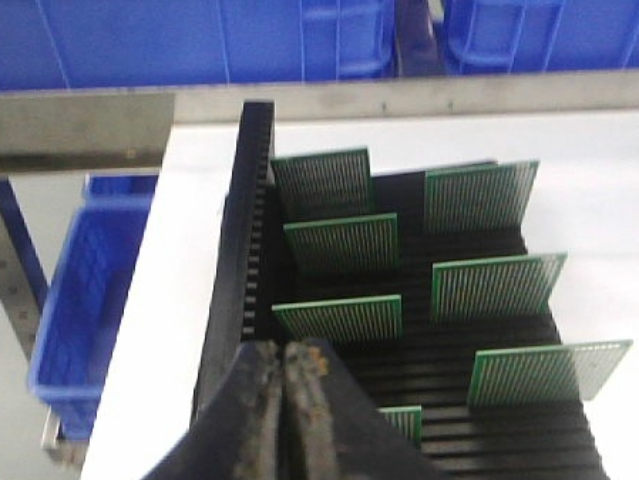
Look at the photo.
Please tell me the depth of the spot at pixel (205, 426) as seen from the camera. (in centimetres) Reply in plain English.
The estimated depth of the spot at pixel (205, 426) from the camera is 9.3 centimetres.
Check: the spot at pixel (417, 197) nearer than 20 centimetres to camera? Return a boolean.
False
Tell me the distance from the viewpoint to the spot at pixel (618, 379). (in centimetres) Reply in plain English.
The spot at pixel (618, 379) is at a depth of 40.8 centimetres.
